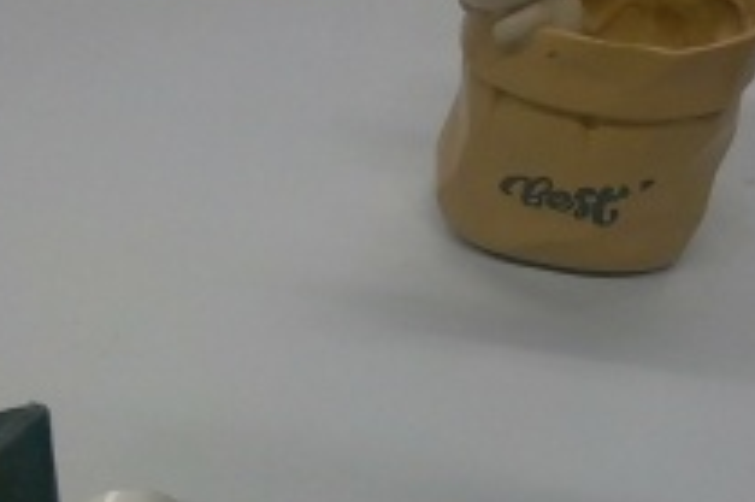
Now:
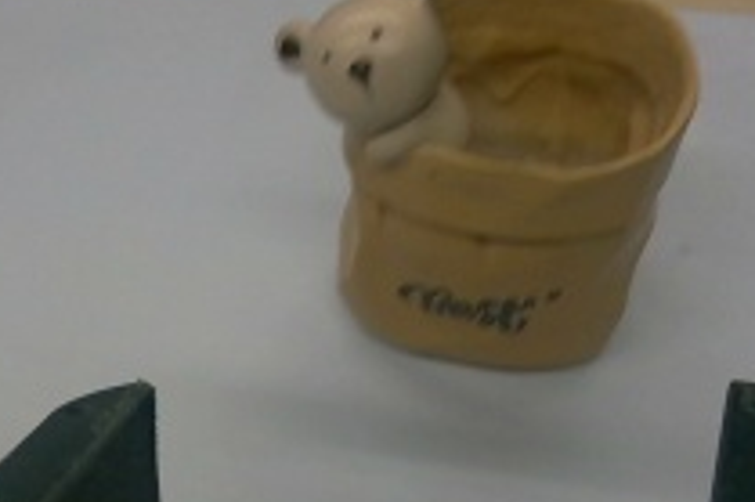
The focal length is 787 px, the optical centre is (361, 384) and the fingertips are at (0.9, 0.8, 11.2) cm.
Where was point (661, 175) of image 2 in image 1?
[751, 69]
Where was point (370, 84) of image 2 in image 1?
out of view
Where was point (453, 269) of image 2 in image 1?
[557, 156]
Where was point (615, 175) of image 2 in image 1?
[718, 53]
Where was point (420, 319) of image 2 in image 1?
[518, 214]
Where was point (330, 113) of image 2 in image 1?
out of view
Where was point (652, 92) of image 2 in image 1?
[739, 7]
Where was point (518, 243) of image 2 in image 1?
[621, 125]
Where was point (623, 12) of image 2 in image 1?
out of view
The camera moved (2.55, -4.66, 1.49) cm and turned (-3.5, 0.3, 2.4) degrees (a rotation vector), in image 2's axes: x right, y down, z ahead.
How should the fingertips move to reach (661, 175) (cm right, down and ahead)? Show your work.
Same point in image 1: (751, 69)
Lens distortion: small
Without the rotation = (751, 69) rotated by (3.5, -0.3, -2.4) degrees = (742, -4)
Disparity in y = -4 - 175 = -179 px
Pixels from centre = -4 - 384 = -388 px
Depth = (focal length * move down - pixels from centre * move ahead) / disparity = (787 * (-4.66) - (-388) * 1.49) / (-179) = (-3667.42 - (-578.12)) / (-179) = -3089.3 / (-179) = 17.3 cm
Right of the camera = (x - centre x) * depth / focal length = (661 - 361) * 17.3 / 787 = 6.6 cm
Down from the camera = (y - centre y) * depth / focal length = (175 - 384) * 17.3 / 787 = -4.6 cm
From the fingertips = (right, down, depth) - fingertips = (6.6, -4.6, 17.3) - (0.9, 0.8, 11.2) = (5.7, -5.4, 6.1) cm
Is that point where the fingertips would close? no
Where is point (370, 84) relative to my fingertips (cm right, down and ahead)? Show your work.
Same point in image 1: out of view, so can't triangulate
Depth by eye ≈ 15.3 cm
Right of the camera = (x - centre x) * depth / focal length = (370 - 361) * 15.3 / 787 = 0.2 cm
Down from the camera = (y - centre y) * depth / focal length = (84 - 384) * 15.3 / 787 = -5.8 cm
From the fingertips = (right, down, depth) - fingertips = (0.2, -5.8, 15.3) - (0.9, 0.8, 11.2) = (-0.7, -6.6, 4.1) cm
Is that point where the fingertips would close? no
